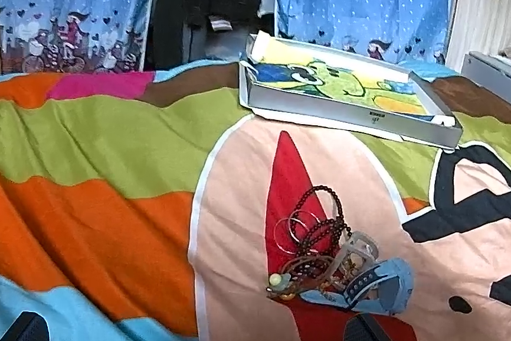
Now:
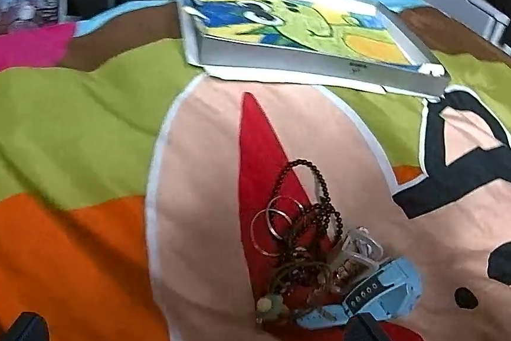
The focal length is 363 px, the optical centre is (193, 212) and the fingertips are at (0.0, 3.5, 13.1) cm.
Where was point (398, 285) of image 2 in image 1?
[391, 276]
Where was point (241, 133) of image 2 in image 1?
[275, 161]
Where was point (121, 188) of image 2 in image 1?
[176, 185]
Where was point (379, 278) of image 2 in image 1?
[375, 270]
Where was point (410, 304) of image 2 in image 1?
[404, 300]
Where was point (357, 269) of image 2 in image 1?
[357, 261]
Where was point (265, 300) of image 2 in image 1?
[276, 276]
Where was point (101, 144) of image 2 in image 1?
[164, 154]
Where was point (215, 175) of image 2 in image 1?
[251, 187]
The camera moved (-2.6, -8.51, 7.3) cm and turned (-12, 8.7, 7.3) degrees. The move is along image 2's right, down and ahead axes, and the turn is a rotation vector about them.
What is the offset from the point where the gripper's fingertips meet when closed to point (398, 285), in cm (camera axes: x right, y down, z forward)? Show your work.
Match in image 1: (391, 276)
Lens distortion: significant, but it mostly cancels in the depth
With the camera's turn undone = (391, 276) rotated by (12, -8.7, -7.3) degrees = (325, 177)
Shift in y = 177 - 285 = -108 px
Pixels from centre = 177 - 212 = -35 px
Depth = (focal length * move down - pixels from centre * move ahead) / shift = (363 * (-8.51) - (-35) * 7.3) / (-108) = (-3089.13 - (-255.5)) / (-108) = -2833.63 / (-108) = 26.2 cm
Right of the camera ≈ 17.0 cm
Down from the camera ≈ 6.0 cm
From the fingertips = (right, down, depth) - fingertips = (17.0, 6.0, 26.2) - (0.0, 3.5, 13.1) = (17.0, 2.5, 13.1) cm
Between the fingers? no
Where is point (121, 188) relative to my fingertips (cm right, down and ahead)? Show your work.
Match in image 1: (176, 185)
Lens distortion: small
With the camera's turn undone = (176, 185) rotated by (12, -8.7, -7.3) degrees = (110, 111)
Shift in y = 111 - 188 = -77 px
Pixels from centre = 111 - 212 = -101 px
Depth = (focal length * move down - pixels from centre * move ahead) / shift = (363 * (-8.51) - (-101) * 7.3) / (-77) = (-3089.13 - (-737.3)) / (-77) = -2351.83 / (-77) = 30.5 cm
Right of the camera = (x - centre x) * depth / focal length = (121 - 193) * 30.5 / 363 = -6.0 cm
Down from the camera = (y - centre y) * depth / focal length = (188 - 212) * 30.5 / 363 = -2.0 cm
From the fingertips = (right, down, depth) - fingertips = (-6.0, -2.0, 30.5) - (0.0, 3.5, 13.1) = (-6.0, -5.5, 17.4) cm
Between the fingers? no
